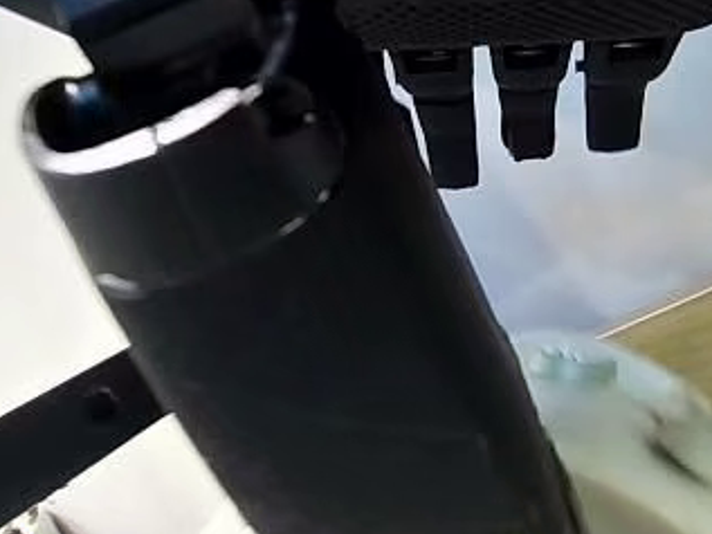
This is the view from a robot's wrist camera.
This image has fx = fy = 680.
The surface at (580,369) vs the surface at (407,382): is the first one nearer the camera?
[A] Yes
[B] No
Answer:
B
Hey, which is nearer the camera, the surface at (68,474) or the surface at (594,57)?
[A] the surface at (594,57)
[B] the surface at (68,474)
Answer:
A
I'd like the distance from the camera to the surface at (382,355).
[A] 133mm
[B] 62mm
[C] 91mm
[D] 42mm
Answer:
B
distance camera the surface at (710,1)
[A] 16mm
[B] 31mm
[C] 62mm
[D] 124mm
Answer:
C
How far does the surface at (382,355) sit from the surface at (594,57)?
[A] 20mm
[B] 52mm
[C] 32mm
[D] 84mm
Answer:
D
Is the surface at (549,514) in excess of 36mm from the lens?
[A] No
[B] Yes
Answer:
B
